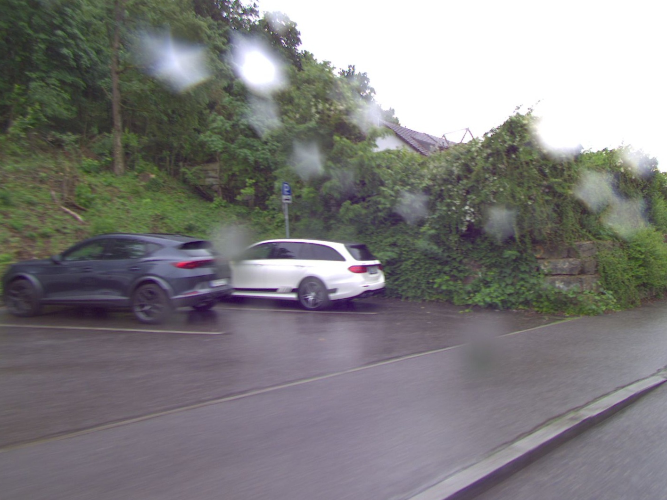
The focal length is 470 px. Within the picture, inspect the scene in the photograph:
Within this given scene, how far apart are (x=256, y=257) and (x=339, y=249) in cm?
198

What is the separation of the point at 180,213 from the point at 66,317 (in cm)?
1024

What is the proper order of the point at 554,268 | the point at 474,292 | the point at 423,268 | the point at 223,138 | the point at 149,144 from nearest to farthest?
the point at 554,268, the point at 474,292, the point at 423,268, the point at 223,138, the point at 149,144

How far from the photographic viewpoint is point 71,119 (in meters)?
32.3

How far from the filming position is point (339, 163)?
13.1 m

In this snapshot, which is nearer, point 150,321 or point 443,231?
point 150,321

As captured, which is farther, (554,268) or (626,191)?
(626,191)

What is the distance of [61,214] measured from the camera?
50.0 feet

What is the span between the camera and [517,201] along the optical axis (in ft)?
33.2

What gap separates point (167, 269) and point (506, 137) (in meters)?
7.97

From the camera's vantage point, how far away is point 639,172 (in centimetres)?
1304

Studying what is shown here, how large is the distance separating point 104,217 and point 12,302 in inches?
233

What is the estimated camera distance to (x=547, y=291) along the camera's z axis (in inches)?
382

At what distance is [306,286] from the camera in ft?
32.4

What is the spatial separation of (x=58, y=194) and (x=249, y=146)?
6.85 m

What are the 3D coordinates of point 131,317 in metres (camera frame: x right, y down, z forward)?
(-3.59, 1.16, 8.67)

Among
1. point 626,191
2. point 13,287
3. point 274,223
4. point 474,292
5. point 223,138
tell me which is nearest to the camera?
point 13,287

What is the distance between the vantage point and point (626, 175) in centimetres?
1290

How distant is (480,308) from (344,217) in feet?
17.7

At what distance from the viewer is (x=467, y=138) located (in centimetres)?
1193

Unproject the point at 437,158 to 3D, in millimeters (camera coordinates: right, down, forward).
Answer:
(2976, -2528, 13152)

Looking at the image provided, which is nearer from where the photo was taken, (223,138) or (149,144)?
(223,138)

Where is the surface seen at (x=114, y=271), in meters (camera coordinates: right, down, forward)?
(-3.78, 0.36, 8.43)
